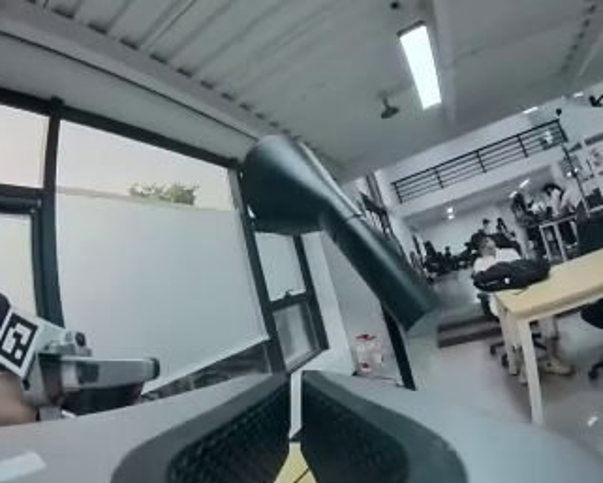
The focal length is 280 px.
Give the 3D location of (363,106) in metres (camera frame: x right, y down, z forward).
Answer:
(0.725, -1.561, 3.044)

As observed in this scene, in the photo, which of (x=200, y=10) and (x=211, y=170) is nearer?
(x=200, y=10)

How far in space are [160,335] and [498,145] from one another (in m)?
6.207

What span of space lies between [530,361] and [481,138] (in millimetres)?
5156

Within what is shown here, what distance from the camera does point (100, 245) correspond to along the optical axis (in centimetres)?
157.6

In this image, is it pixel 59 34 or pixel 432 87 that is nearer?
pixel 59 34

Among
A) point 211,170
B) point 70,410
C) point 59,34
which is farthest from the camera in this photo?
point 211,170

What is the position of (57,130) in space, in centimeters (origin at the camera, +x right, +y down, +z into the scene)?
(-162.0, -72.9, 143.8)

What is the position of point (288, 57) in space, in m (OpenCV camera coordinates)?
(-0.101, -1.522, 2.082)

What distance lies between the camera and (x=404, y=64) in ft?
8.019

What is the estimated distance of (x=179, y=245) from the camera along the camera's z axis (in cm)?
210.4

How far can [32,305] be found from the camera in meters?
1.119

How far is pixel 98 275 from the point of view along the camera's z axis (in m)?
1.513

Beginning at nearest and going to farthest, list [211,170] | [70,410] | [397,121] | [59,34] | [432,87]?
[70,410]
[59,34]
[432,87]
[211,170]
[397,121]

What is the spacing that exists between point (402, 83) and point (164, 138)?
8.205 ft

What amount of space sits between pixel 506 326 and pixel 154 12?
3.372 metres

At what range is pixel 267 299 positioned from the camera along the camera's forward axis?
270.1 cm

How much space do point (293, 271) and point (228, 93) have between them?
2056 mm

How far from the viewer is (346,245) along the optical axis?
1.064ft

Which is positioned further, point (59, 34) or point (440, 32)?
point (440, 32)

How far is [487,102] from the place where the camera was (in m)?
3.292

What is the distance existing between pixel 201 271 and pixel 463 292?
15.698ft

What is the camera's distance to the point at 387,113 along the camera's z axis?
2.615 metres
